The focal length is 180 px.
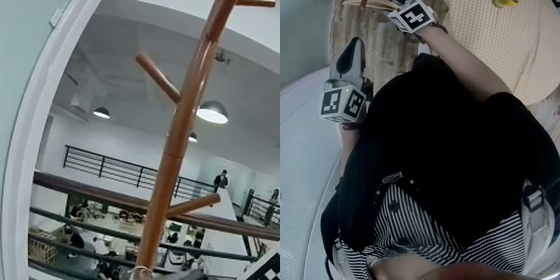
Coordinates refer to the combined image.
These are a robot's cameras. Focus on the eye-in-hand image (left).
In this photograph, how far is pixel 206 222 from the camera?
105.2 centimetres

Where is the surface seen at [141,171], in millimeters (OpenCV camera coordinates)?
(21, 1224, 7329)

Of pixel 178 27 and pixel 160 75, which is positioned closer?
pixel 160 75

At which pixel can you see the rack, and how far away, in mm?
(188, 120), 252 mm

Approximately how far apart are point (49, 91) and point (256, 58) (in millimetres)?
1351

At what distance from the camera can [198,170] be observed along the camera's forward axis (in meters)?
6.957

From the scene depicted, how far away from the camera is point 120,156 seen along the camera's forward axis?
7.502 m

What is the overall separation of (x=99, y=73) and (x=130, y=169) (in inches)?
142.30

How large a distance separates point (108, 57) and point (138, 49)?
106.2cm

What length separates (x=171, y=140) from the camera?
0.844 feet

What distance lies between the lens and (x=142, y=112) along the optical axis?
6949mm

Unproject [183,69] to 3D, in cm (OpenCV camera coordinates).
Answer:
(96.3, -172.7, 439.9)

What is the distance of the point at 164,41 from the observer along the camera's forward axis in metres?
3.717

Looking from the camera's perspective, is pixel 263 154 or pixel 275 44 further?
pixel 263 154

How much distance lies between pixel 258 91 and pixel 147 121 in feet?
13.387

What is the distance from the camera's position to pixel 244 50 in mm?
1158

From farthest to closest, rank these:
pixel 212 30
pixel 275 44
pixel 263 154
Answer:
pixel 263 154
pixel 275 44
pixel 212 30

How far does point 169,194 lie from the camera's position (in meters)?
0.256
